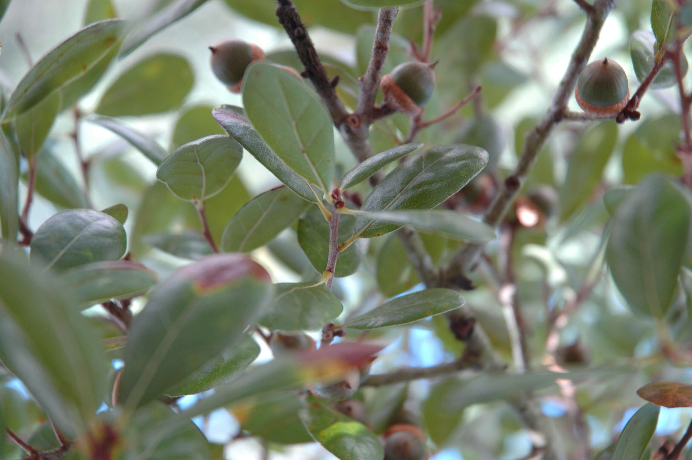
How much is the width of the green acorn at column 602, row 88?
That'd be about 0.5 in.
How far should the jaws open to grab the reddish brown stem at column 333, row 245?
The reddish brown stem at column 333, row 245: about 0.1 in.
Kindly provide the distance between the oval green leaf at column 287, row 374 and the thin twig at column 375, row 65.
About 3.6 in.
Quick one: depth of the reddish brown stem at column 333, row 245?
7.1 in from the camera.
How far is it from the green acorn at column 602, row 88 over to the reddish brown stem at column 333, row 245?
The distance is about 3.2 in.
